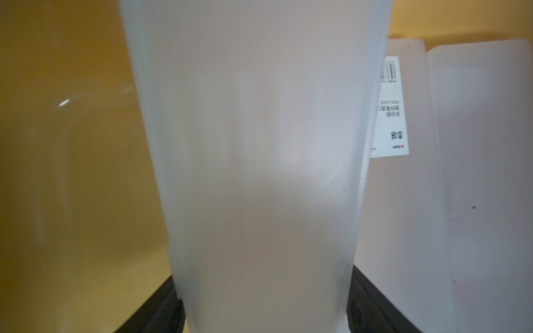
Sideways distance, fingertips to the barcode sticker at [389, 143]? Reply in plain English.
7 centimeters to the right or so.

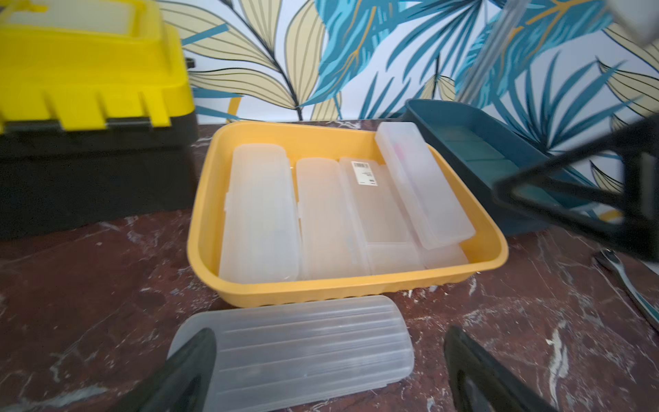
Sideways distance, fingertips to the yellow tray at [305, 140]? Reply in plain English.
4 centimeters to the left or so.

